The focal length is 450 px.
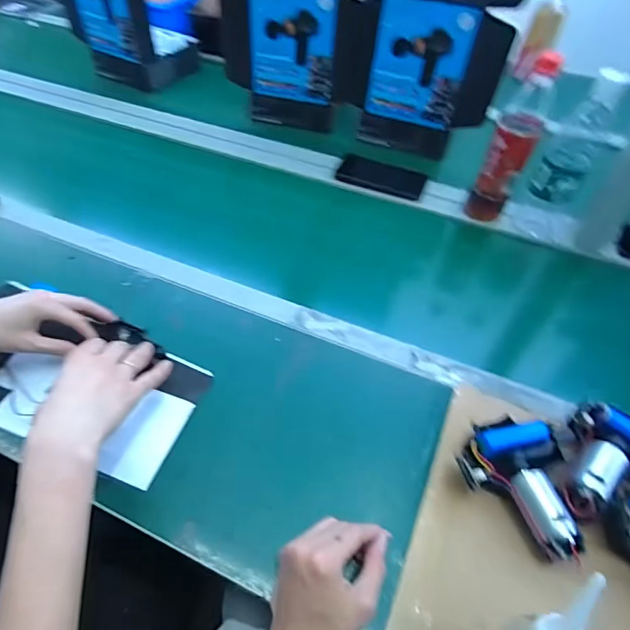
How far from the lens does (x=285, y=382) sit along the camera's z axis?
55.4 centimetres

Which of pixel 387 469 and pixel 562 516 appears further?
pixel 387 469

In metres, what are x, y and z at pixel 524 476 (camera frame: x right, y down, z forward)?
(0.201, 0.159, 0.448)

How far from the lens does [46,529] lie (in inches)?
11.63

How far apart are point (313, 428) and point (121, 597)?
0.308 meters

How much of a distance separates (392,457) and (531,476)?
0.139 m

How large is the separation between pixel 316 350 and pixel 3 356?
1.281 ft

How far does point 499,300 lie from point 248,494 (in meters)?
0.644

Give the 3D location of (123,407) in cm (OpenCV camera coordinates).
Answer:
(-18.0, 8.8, 39.9)

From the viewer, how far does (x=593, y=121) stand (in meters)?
0.656

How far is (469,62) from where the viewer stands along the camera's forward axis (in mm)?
819

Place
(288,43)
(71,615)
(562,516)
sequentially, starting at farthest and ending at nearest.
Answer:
1. (288,43)
2. (562,516)
3. (71,615)

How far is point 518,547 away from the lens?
43.9cm

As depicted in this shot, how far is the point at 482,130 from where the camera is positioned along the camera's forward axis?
0.852 meters

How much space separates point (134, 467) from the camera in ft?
1.484

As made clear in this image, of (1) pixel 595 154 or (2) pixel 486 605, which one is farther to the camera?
(1) pixel 595 154

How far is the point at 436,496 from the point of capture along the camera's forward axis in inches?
19.00

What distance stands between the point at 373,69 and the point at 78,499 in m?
0.839

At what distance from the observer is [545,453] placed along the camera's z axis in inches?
18.78

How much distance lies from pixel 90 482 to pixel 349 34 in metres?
0.821

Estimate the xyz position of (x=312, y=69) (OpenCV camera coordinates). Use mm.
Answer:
(-11, -460, 884)

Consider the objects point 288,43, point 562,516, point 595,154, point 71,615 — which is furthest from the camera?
point 288,43

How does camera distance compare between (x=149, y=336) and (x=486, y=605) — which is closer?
(x=486, y=605)
